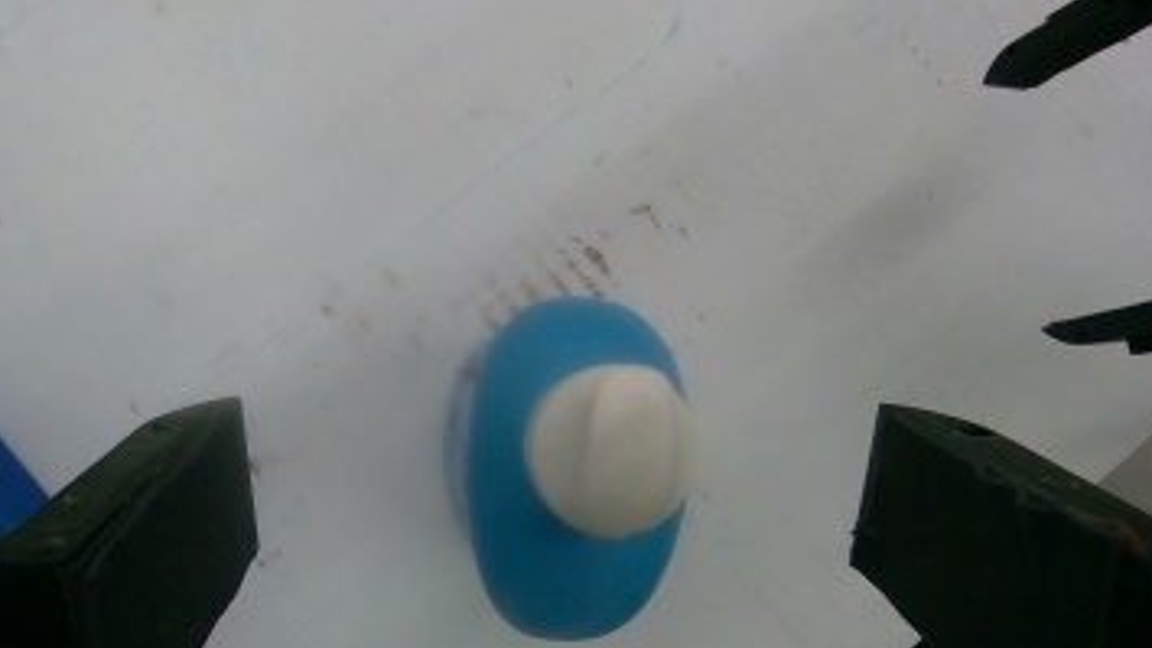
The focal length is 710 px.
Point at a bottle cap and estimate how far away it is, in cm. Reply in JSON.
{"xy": [610, 447], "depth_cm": 12.4}
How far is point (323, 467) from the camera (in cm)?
31.0
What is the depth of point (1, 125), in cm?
30.5
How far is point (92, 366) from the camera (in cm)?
30.3
